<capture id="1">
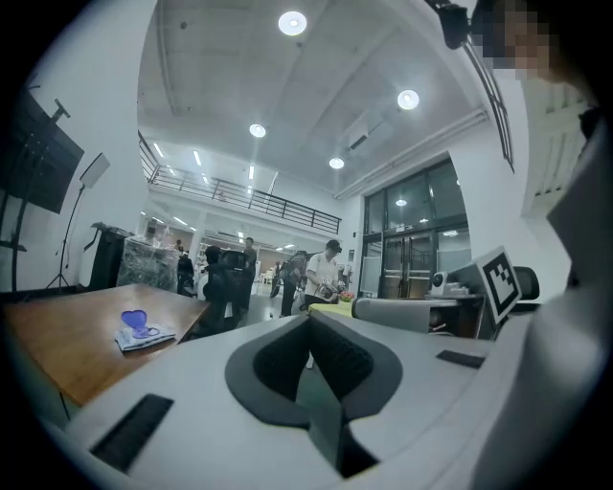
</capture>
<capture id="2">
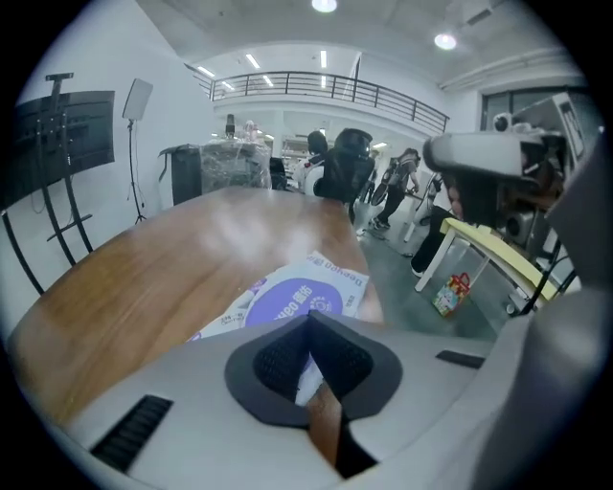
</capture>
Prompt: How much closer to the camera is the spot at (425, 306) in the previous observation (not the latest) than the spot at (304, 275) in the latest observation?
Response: 0.07 m

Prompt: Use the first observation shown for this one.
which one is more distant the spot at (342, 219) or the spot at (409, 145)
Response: the spot at (342, 219)

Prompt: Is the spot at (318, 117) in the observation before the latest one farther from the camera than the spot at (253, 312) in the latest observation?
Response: yep

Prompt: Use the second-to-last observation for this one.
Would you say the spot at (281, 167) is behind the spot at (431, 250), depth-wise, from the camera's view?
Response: yep

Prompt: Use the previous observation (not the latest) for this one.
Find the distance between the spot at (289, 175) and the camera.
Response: 5.79 m

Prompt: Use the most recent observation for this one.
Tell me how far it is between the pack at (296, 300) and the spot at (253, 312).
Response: 0.04 m

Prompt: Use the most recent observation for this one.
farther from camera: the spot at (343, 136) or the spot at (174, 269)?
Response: the spot at (343, 136)

